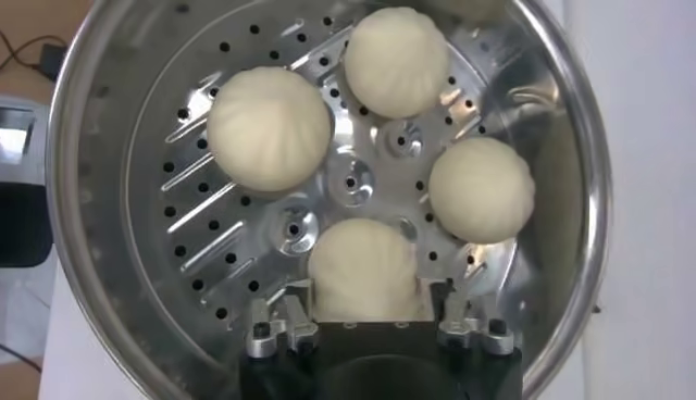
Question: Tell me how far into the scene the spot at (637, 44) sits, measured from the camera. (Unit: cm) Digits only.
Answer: 45.3

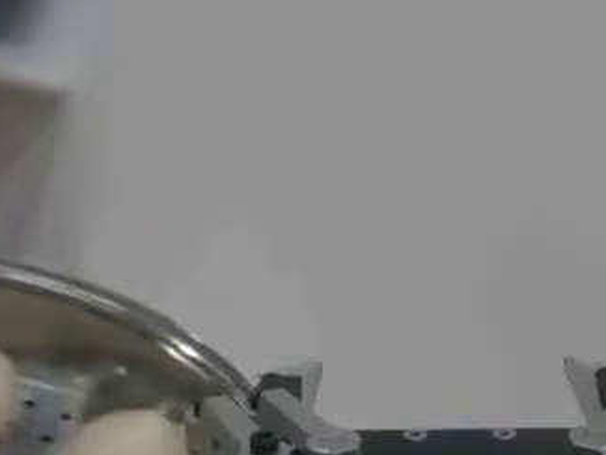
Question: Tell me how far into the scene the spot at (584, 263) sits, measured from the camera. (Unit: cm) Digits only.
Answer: 48.4

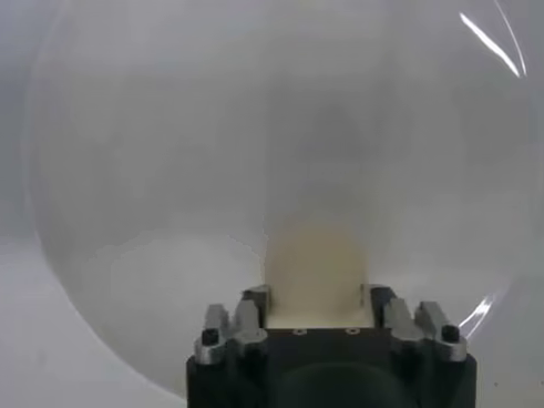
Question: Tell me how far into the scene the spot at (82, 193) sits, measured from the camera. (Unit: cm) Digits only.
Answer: 22.2

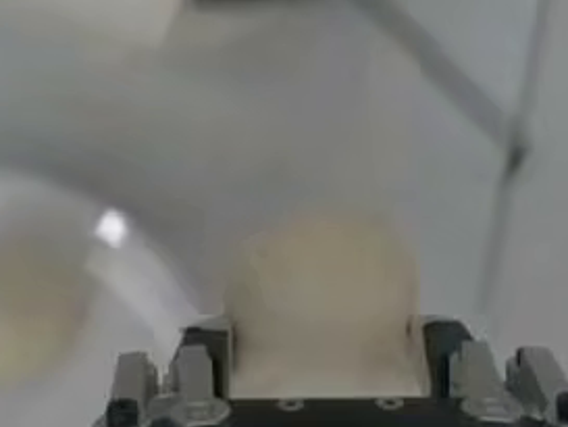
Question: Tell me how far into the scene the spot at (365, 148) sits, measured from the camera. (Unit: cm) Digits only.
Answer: 47.3

